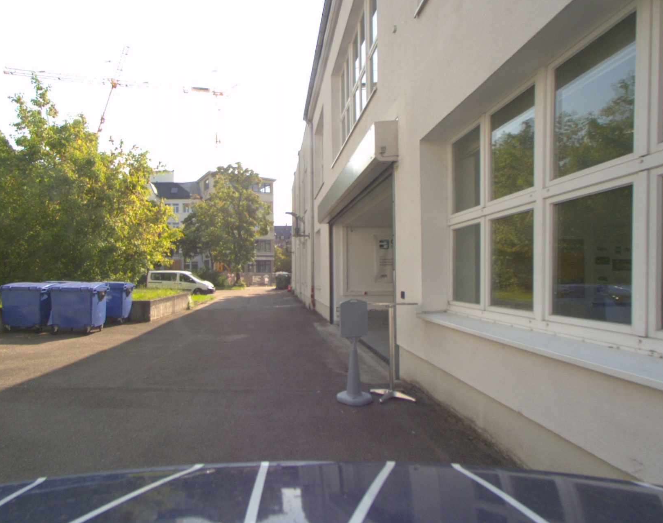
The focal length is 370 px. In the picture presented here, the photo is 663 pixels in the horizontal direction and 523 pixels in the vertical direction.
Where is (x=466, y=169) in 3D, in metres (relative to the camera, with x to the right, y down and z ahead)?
(1.50, -1.06, 4.75)

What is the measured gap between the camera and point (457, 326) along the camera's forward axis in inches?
178

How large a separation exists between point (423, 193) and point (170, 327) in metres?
9.36

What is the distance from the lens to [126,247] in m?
15.6

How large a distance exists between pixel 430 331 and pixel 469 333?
0.42m

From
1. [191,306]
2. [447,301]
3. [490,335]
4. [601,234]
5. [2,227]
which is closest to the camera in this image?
[490,335]

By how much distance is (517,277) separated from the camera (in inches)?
229

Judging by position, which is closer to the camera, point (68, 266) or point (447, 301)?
point (447, 301)

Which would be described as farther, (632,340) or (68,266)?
(68,266)

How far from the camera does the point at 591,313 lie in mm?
5933

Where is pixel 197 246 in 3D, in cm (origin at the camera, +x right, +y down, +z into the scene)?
(-1580, -180, 4134)

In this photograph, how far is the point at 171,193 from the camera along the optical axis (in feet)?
236

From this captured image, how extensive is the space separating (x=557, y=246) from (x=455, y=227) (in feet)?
5.36

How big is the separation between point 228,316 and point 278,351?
691cm

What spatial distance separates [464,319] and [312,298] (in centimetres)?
1193

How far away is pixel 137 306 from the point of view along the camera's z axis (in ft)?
36.5

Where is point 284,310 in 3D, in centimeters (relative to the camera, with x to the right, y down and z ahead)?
(-235, 232, 1740)

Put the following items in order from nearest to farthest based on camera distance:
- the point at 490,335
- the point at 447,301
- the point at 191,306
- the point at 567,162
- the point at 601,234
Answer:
the point at 567,162 < the point at 490,335 < the point at 447,301 < the point at 601,234 < the point at 191,306

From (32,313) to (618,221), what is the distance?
11880 millimetres

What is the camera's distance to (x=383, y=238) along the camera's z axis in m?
12.1

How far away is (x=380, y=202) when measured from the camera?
7.76 metres

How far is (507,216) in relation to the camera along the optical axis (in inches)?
142

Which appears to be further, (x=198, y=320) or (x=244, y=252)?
(x=244, y=252)
